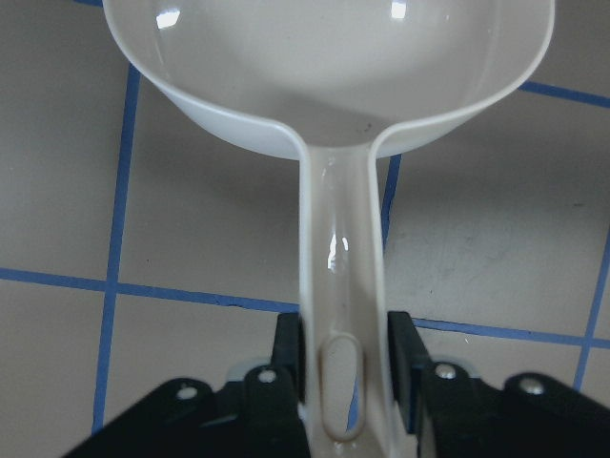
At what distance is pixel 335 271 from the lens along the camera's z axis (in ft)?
0.538

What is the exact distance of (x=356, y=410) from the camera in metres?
0.168

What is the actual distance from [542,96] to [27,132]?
0.465m

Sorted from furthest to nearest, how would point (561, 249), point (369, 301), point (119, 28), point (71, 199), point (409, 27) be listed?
point (561, 249)
point (71, 199)
point (409, 27)
point (119, 28)
point (369, 301)

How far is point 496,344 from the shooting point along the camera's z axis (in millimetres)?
451

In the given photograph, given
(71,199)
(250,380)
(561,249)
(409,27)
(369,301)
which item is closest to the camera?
(250,380)

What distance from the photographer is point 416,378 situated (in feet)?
0.386

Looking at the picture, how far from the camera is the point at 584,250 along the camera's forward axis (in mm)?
451

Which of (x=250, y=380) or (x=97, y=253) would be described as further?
(x=97, y=253)

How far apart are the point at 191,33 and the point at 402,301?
0.307 m

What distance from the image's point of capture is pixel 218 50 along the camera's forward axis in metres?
0.230

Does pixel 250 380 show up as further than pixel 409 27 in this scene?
No

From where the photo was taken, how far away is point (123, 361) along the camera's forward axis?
405 mm

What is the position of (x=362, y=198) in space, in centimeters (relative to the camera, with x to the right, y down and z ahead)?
(1.9, -1.1, 16.4)

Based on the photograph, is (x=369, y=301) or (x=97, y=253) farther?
(x=97, y=253)

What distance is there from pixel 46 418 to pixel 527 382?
1.443 feet

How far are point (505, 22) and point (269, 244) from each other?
0.261m

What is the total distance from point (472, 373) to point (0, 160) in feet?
1.347

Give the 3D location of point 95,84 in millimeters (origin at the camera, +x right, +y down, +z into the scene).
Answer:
(-182, -121, 374)

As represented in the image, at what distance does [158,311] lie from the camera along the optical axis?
1.324ft

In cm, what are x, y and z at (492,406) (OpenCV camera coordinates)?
(4.3, 4.3, 10.6)

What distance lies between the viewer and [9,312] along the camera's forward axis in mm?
387

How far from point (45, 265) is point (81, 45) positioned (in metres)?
0.190
